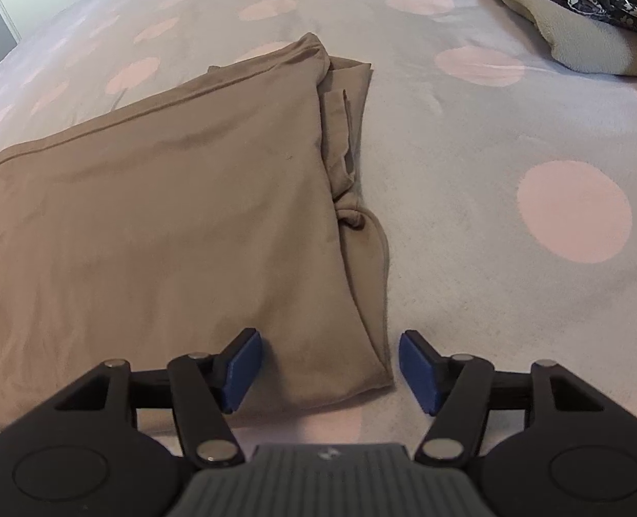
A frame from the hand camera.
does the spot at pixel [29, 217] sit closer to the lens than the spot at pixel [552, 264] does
no
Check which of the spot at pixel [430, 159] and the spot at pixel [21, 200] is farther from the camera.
spot at pixel [21, 200]
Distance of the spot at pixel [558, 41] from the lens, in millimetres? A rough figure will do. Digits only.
216
